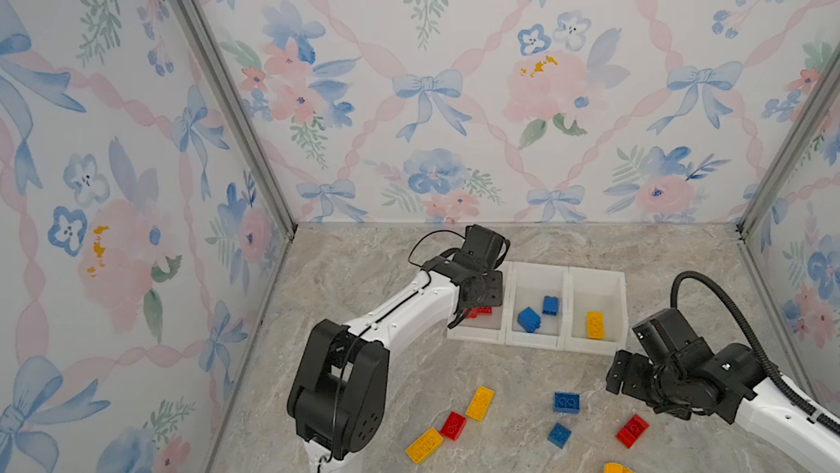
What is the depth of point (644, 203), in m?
1.216
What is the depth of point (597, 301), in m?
1.108
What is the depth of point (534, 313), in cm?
102.9
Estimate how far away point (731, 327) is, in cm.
104.5
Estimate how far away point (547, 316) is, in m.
1.057
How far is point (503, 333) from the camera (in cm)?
97.6
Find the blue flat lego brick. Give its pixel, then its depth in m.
(564, 403), 0.914 m
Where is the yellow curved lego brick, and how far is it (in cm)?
(596, 323), 102.7 cm
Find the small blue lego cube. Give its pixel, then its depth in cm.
(560, 435), 87.3 cm
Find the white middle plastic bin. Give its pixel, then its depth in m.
(538, 294), 1.088 m
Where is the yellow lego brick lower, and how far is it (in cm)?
(419, 450), 85.6 cm
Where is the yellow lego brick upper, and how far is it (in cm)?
(480, 404), 91.1 cm
